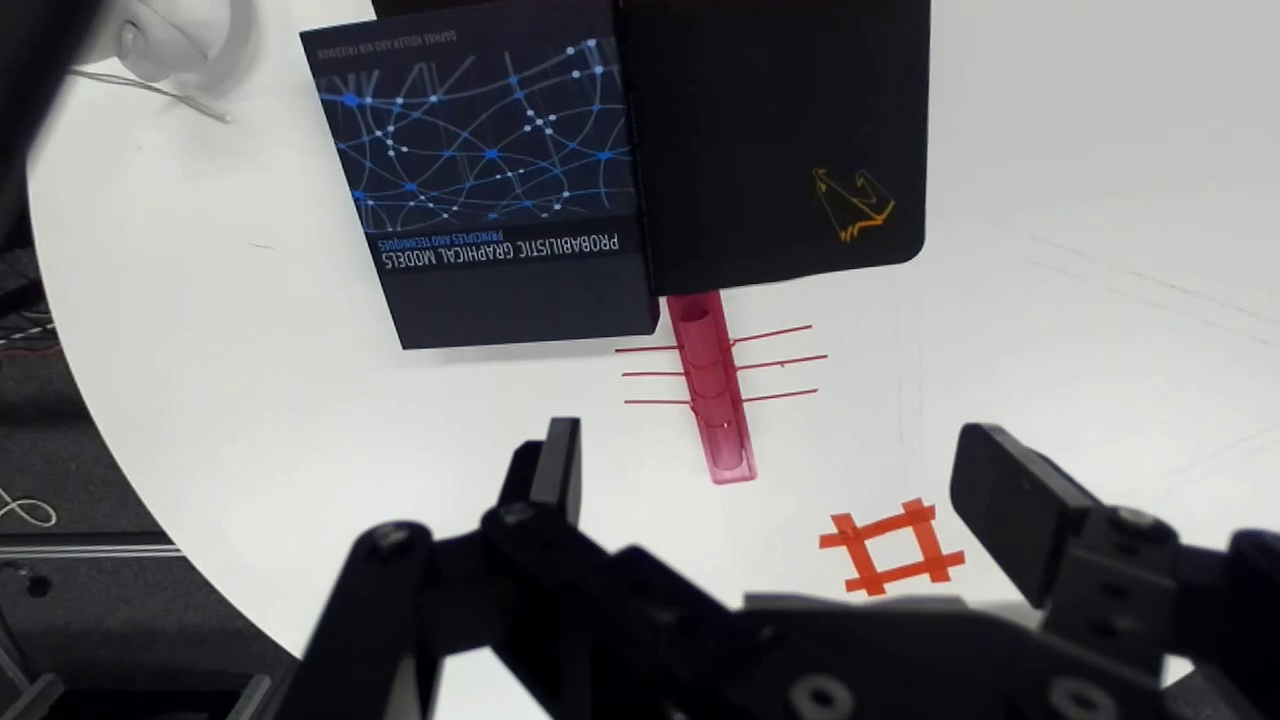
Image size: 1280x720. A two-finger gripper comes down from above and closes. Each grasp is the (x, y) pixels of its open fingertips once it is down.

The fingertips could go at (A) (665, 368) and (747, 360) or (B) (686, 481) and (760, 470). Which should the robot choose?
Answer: A

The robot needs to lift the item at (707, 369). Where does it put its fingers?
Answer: [[670, 411], [759, 400]]

